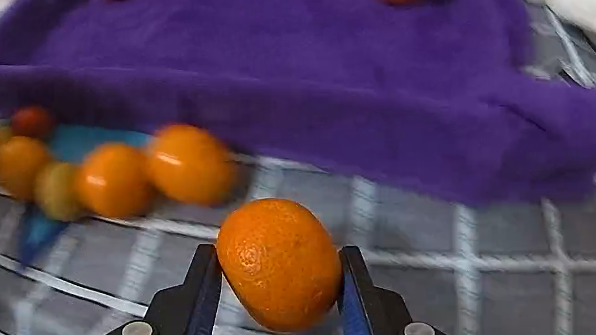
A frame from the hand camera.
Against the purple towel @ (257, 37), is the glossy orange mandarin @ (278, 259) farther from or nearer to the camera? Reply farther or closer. closer
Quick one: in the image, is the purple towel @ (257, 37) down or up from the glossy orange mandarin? up
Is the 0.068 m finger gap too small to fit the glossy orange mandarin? no
